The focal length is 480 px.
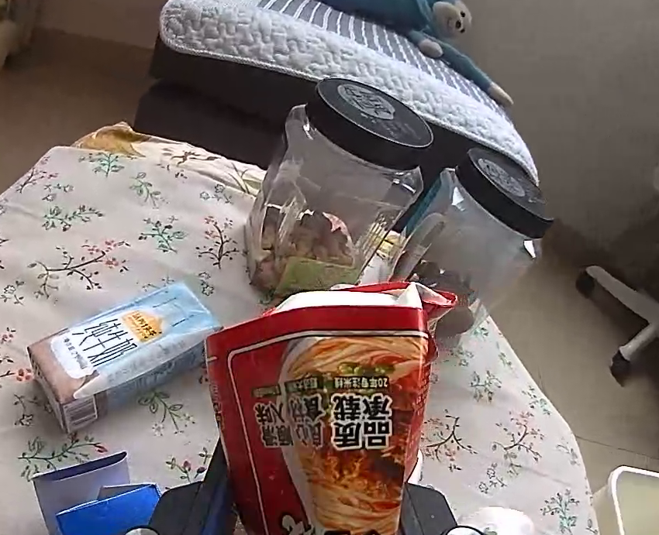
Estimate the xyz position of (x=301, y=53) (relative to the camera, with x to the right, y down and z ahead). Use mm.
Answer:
(-33, -278, 572)

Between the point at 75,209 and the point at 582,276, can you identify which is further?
the point at 582,276

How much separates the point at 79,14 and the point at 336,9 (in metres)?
0.72

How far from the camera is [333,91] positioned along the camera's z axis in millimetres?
323

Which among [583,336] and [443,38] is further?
[583,336]

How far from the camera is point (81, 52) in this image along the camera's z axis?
1060 mm

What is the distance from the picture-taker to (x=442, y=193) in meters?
0.39

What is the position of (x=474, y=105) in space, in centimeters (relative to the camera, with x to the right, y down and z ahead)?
(20.7, -23.6, 63.8)

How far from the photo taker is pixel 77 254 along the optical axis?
33.1 cm

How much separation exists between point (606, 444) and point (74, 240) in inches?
41.23

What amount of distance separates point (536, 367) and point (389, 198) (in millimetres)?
768

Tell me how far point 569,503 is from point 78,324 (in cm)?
42.5

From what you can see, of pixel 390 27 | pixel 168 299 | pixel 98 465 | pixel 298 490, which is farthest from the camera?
pixel 390 27

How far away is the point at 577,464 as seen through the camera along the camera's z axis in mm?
399

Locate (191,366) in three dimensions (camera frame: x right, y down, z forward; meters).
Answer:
(-0.091, 0.064, 0.299)

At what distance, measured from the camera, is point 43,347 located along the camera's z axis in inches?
9.32

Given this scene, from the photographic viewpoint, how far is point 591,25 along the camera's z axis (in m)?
1.01

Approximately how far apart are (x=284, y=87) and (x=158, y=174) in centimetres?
23.5

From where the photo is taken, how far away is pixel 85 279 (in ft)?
1.06

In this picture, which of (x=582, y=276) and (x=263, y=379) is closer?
(x=263, y=379)

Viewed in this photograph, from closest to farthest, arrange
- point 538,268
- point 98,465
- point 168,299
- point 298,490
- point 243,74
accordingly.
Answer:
point 298,490 → point 98,465 → point 168,299 → point 243,74 → point 538,268

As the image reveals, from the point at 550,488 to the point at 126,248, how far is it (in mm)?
417

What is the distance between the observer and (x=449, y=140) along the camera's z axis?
0.61 meters
